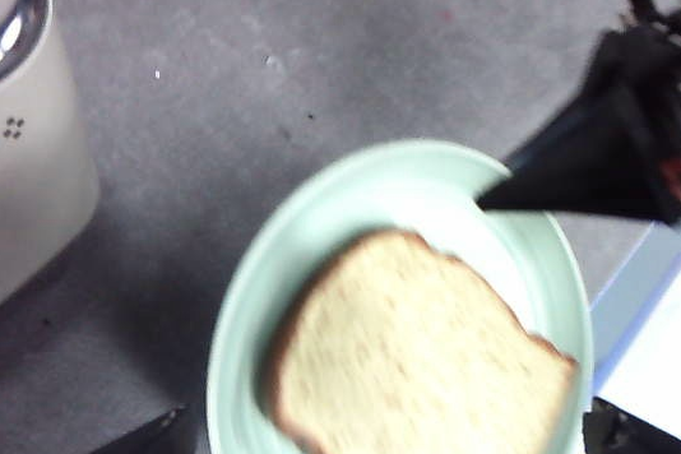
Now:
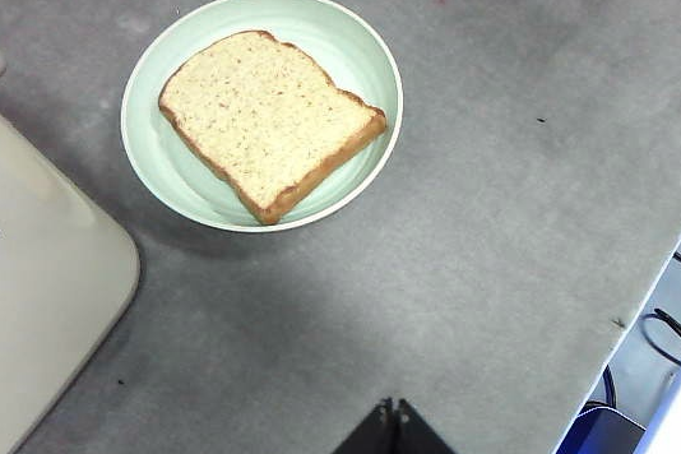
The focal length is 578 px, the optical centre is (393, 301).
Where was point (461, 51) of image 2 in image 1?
[452, 71]
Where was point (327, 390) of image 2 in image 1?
hidden
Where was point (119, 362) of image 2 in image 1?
[40, 300]
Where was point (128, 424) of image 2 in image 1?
[41, 373]
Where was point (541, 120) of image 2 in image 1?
hidden
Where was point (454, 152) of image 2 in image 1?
hidden
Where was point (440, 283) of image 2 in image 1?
hidden
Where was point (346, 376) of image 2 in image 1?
hidden
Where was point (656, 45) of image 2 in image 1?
hidden
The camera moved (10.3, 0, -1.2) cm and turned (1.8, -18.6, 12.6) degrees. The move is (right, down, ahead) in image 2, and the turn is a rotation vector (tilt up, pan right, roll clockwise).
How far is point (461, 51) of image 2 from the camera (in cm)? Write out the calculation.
Match in image 1: (452, 71)
Lens distortion: small
With the camera's turn undone = (452, 71) rotated by (-1.8, 18.6, -12.6) degrees = (596, 46)
Shift in x = 596 - 461 = 135 px
Pixels from centre = 596 - 393 = 203 px
Depth = (focal length × move right - pixels from centre × move ahead) / shift = (578 × 10.3 - 203 × (-1.2)) / 135 = (5953.4 - (-243.6)) / 135 = 6197 / 135 = 45.9 cm
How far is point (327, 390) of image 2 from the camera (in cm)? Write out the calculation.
Match in image 1: hidden, so can't triangulate
Depth by eye ≈ 37.4 cm
